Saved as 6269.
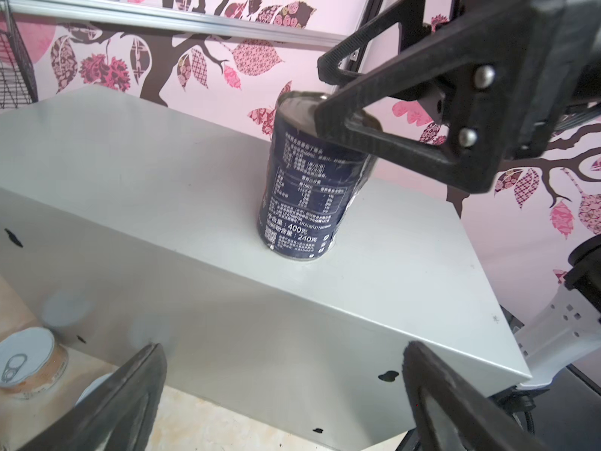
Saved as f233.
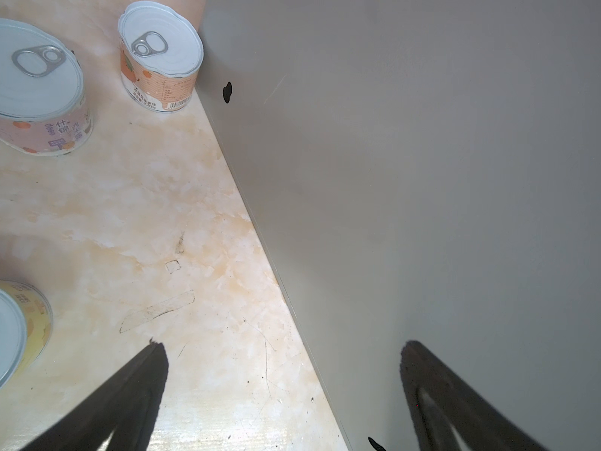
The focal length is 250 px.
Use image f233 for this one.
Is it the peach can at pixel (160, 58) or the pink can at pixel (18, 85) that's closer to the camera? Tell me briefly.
The pink can.

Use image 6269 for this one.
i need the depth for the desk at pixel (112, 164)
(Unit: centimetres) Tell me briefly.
Close to 23.4 cm.

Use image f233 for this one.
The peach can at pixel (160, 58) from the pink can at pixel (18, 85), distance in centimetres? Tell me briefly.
Roughly 10.8 cm in a straight line.

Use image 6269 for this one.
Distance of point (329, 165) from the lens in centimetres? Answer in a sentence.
It's 15.8 cm away.

